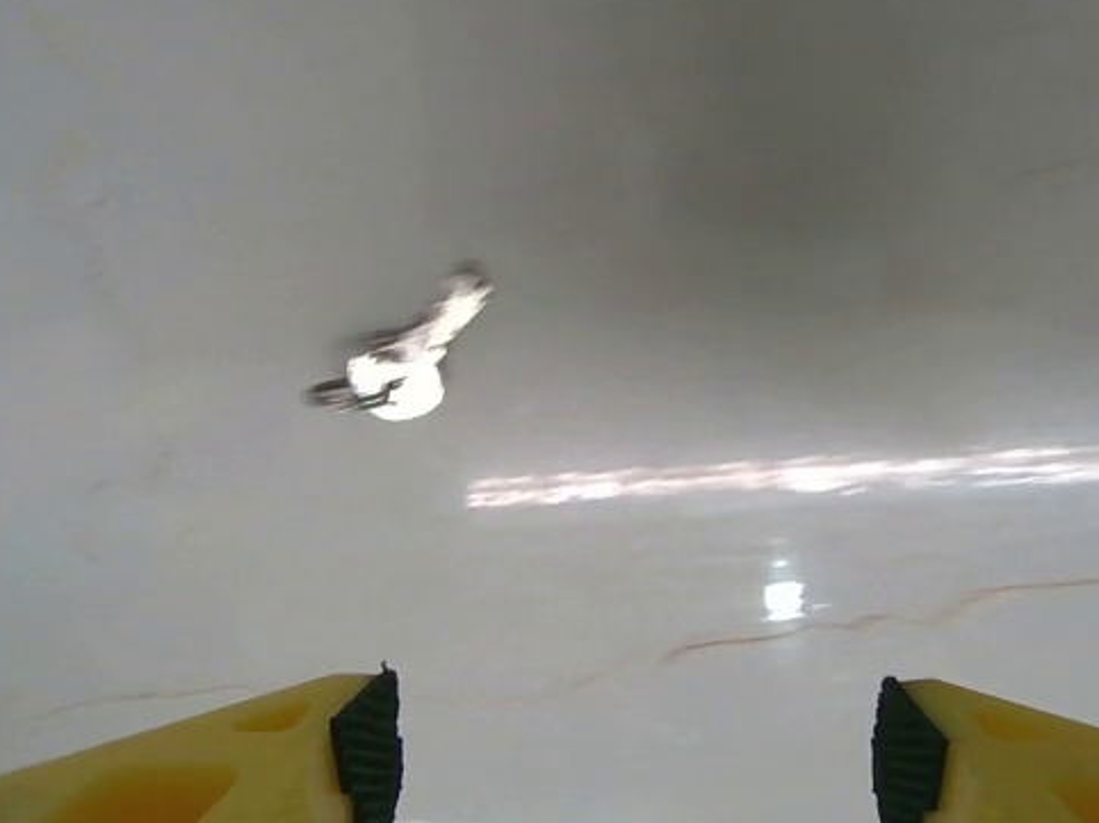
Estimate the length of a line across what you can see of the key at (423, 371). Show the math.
Actual size: about 1.5 cm
Edge pixels: (390, 328), (443, 396)
Size in the image = sqrt((443 - 390)^2 + (396 - 328)^2) = 86 px
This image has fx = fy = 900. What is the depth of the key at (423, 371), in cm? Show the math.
Distance from the camera = focal length * actual size / size in the image = 900 * 1.5 / 86 = 15.7 cm
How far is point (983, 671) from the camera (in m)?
0.154
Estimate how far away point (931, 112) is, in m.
0.128
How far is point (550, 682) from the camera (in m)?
0.173
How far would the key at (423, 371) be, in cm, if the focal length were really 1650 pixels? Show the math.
Distance from the camera = focal length * actual size / size in the image = 1650 * 1.5 / 86 = 28.8 cm
